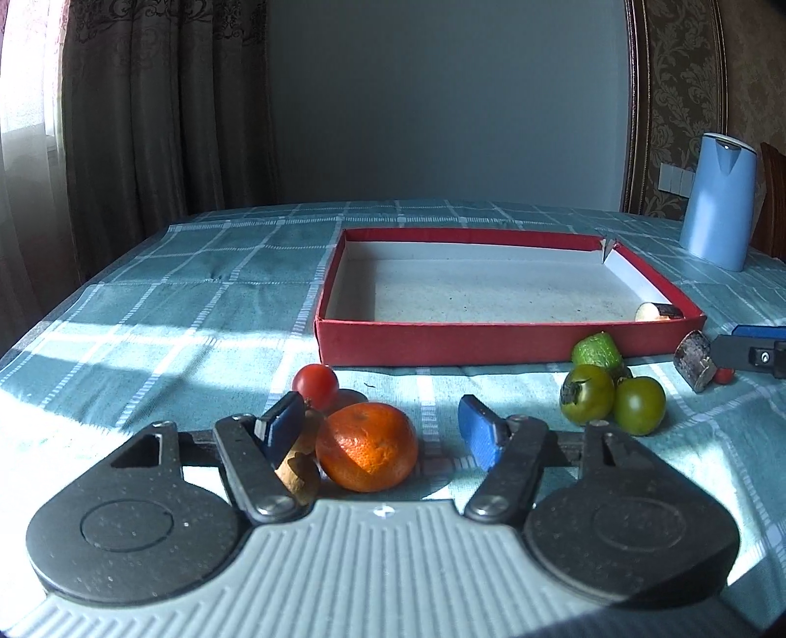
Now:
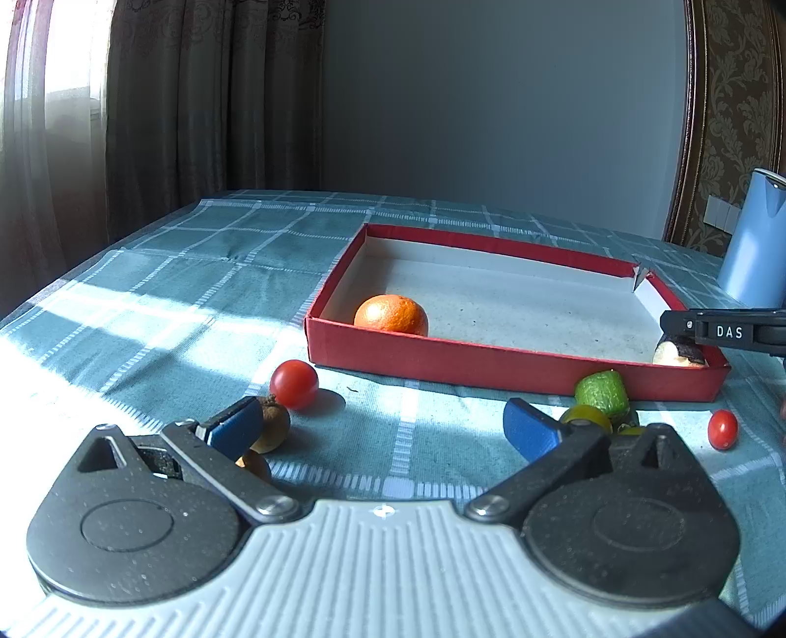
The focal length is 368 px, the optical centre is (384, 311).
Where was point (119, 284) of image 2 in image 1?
[107, 318]
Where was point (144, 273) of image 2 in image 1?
[130, 303]
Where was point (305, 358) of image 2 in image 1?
[318, 362]
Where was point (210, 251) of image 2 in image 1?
[192, 274]
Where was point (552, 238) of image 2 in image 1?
[518, 223]
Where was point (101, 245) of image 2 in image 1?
[74, 284]
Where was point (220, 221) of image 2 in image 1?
[194, 244]
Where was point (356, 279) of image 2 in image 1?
[344, 282]
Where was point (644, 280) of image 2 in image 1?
[611, 251]
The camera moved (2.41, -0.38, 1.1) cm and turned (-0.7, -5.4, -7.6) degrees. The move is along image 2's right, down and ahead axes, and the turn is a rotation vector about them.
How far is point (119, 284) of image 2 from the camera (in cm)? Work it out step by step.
Match in image 1: (107, 318)
Lens distortion: too large to triangulate
Depth by eye ≈ 29.4 cm
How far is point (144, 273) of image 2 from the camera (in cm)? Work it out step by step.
Match in image 1: (130, 303)
Lens distortion: too large to triangulate
Depth by eye ≈ 31.7 cm
